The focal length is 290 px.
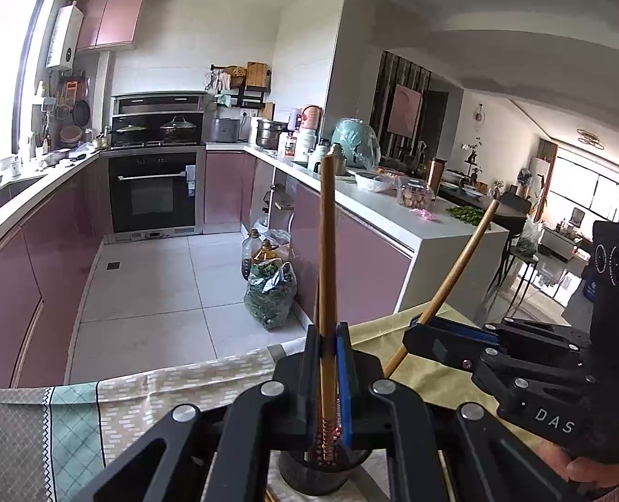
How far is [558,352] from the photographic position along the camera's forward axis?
11.4 centimetres

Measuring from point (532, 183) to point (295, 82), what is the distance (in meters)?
6.433

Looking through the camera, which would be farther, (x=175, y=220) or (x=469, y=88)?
(x=469, y=88)

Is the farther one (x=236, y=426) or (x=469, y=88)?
(x=469, y=88)

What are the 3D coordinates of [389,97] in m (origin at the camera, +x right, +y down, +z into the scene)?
(1.008, -2.010, 3.242)

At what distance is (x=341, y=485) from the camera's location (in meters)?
0.238

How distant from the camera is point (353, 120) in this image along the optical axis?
5.450 ft

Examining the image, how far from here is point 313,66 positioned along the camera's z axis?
5.850 feet

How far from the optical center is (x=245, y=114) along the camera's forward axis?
259.0 centimetres

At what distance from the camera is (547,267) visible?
3.363 meters

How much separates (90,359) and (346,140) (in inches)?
74.74

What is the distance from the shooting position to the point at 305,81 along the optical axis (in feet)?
6.295

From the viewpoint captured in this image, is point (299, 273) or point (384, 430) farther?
point (299, 273)

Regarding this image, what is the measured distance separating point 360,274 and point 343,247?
13.8cm

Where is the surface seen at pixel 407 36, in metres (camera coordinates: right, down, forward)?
(1.070, -2.473, 2.451)

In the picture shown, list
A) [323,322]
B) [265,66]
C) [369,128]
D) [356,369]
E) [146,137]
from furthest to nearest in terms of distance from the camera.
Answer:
1. [265,66]
2. [146,137]
3. [369,128]
4. [323,322]
5. [356,369]

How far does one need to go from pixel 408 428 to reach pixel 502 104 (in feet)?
20.354

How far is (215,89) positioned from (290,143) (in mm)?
1222

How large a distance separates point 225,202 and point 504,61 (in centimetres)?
333.5

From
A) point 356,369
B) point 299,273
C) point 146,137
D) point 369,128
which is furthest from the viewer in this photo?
point 146,137

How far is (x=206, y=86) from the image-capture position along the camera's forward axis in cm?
230.5

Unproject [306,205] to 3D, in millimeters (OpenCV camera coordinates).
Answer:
(-13, -220, 1379)

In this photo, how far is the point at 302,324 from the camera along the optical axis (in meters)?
1.558
